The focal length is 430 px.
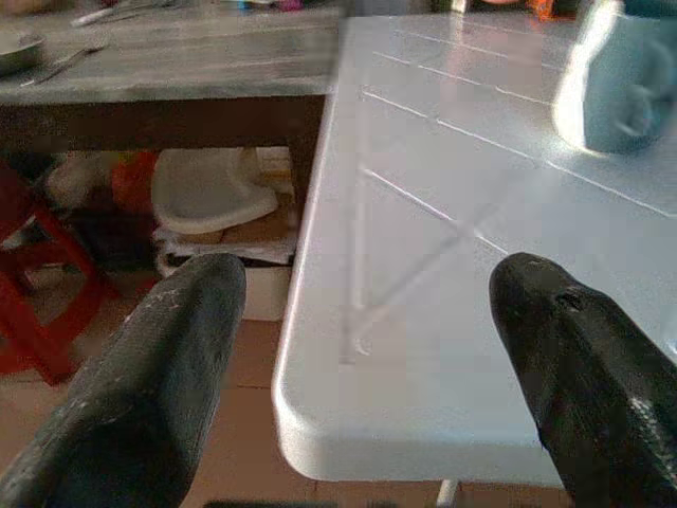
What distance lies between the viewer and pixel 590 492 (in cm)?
6.6

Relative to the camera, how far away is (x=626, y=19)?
0.253 metres

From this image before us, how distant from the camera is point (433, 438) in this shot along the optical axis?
0.150 metres

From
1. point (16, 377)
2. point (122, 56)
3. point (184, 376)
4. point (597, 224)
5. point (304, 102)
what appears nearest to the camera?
point (184, 376)

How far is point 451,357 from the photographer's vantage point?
0.176 metres

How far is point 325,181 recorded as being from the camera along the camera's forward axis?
0.971ft

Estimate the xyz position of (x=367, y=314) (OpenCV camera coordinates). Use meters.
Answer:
(0.013, 0.030, 0.198)

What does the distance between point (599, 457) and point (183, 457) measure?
6.5 centimetres

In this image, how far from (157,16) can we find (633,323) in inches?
37.20

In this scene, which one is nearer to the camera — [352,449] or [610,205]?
[352,449]

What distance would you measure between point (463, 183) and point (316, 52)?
1.178 feet

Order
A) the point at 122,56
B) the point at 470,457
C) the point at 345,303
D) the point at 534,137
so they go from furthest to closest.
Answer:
1. the point at 122,56
2. the point at 534,137
3. the point at 345,303
4. the point at 470,457

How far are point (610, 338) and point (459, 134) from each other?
0.302 meters

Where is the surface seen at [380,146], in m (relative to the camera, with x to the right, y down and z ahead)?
(0.032, -0.081, 0.333)

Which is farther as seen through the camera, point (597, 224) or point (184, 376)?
point (597, 224)

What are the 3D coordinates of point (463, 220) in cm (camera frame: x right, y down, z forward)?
(7.4, -1.8, 25.1)

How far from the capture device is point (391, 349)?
0.596 feet

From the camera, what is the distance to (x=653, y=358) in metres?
0.062

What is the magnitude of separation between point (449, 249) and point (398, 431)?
4.30 inches

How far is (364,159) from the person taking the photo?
1.046ft

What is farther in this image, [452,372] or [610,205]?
[610,205]

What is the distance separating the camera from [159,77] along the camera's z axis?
50.2cm

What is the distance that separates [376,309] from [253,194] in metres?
0.869
